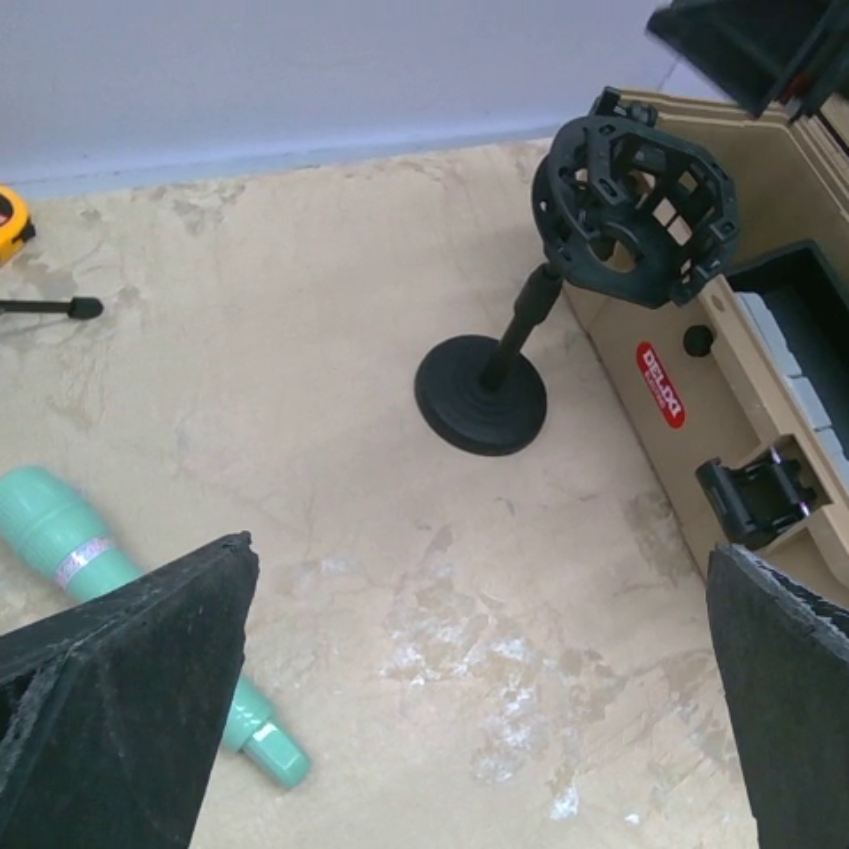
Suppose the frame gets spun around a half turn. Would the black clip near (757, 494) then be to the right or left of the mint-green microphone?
left
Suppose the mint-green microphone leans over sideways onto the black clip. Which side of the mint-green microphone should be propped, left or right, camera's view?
right
